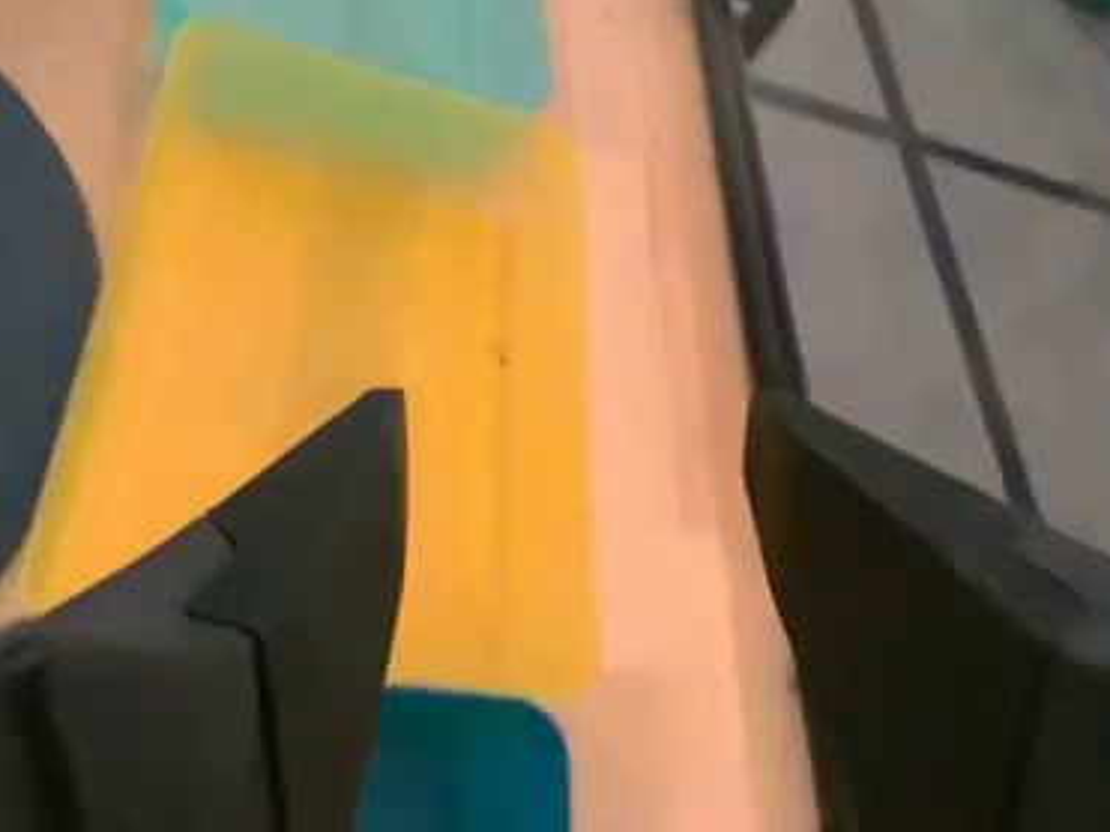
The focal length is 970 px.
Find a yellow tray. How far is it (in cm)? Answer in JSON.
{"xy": [327, 279], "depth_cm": 44.5}
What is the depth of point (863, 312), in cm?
192.0
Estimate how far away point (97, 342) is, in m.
0.388
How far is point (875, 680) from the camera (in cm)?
7.5
